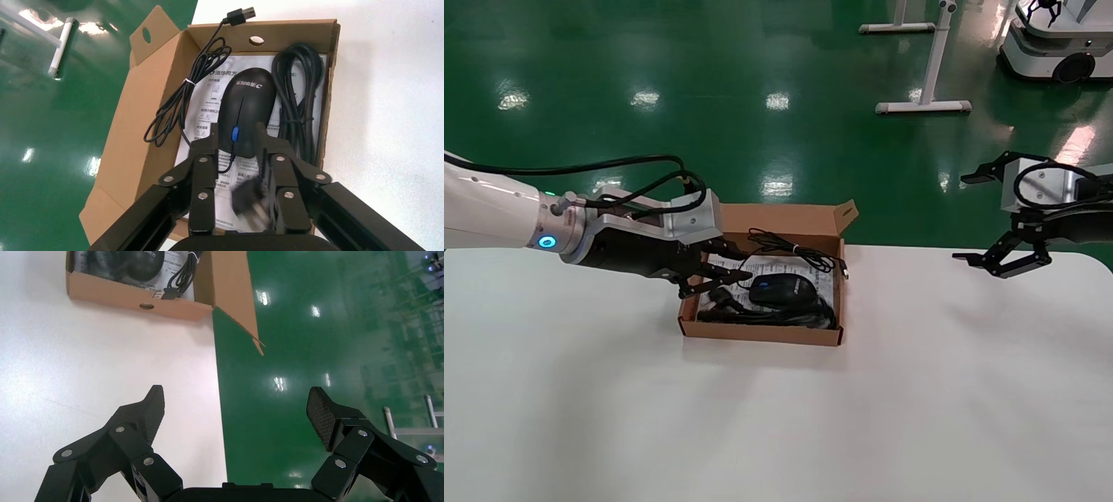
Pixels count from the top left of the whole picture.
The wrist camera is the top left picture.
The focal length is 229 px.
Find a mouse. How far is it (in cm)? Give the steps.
Pixel: (246, 107)
Endpoints: (232, 155), (257, 68)
Apparent span = √((257 - 232)² + (155 - 68)²) = 91 px
Actual span ≈ 10.8 cm
Depth = focal length × actual span / apparent span = 229 × 10.8 / 91 = 27.2 cm
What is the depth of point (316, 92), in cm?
25.9
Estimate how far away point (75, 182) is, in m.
1.27
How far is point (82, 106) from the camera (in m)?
1.39
